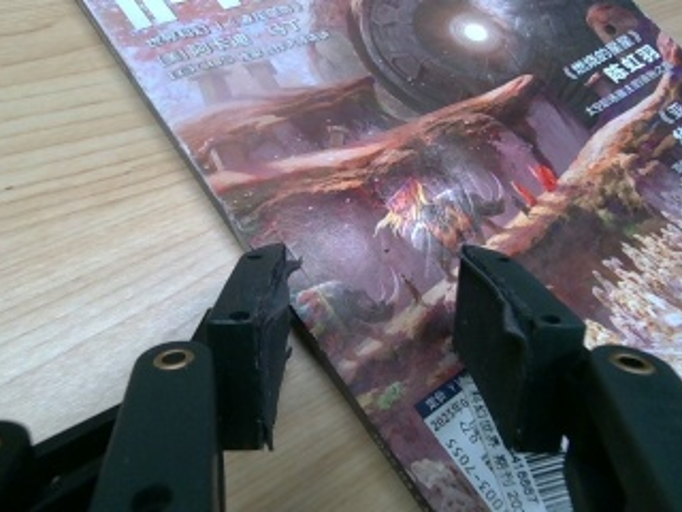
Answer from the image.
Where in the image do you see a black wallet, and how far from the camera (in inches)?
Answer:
There isn't a black wallet in this view.
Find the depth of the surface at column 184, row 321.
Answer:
4.1 inches
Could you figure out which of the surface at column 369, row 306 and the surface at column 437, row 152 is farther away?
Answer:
the surface at column 437, row 152
